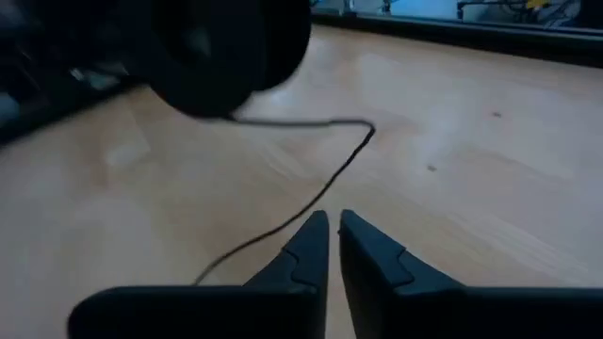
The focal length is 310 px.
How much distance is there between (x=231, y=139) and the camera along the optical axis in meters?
0.271

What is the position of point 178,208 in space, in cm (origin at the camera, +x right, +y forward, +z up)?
(-8.9, 21.7, -2.6)

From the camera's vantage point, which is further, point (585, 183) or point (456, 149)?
point (456, 149)

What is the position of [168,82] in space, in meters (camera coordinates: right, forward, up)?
(-0.052, 0.116, 0.034)

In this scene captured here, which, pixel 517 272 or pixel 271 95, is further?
pixel 271 95

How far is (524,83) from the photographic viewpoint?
0.773 feet

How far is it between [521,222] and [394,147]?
8.9cm

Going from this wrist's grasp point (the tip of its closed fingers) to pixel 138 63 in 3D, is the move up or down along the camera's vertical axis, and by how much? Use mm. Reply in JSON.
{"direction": "up", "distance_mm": 61}

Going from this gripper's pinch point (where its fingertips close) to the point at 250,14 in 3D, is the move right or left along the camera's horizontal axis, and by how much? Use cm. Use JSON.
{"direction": "left", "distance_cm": 2.6}

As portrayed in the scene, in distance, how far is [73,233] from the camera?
22.3 centimetres

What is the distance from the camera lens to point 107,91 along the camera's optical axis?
0.440m

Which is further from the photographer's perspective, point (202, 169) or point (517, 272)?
point (202, 169)

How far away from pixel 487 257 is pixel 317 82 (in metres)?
0.233

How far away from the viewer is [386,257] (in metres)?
0.070

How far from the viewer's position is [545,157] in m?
0.176

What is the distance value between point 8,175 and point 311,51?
1.209ft

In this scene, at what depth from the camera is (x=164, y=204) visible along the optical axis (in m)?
0.224

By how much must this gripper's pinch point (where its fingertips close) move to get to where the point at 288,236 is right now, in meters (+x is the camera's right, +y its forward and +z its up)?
(-0.020, 0.066, -0.019)

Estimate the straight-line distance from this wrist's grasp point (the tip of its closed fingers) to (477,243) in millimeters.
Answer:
83

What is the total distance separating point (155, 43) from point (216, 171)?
0.138 meters

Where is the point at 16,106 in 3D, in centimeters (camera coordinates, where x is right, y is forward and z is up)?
(-40.8, 42.9, 9.1)

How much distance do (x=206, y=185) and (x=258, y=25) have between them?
16.2 cm

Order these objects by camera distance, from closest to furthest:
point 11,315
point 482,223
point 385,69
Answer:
1. point 482,223
2. point 11,315
3. point 385,69

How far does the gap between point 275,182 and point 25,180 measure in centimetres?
27.5

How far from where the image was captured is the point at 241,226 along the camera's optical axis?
0.190 meters

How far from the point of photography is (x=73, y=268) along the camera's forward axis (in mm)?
195

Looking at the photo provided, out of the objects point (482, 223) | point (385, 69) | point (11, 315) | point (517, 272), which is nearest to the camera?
point (517, 272)
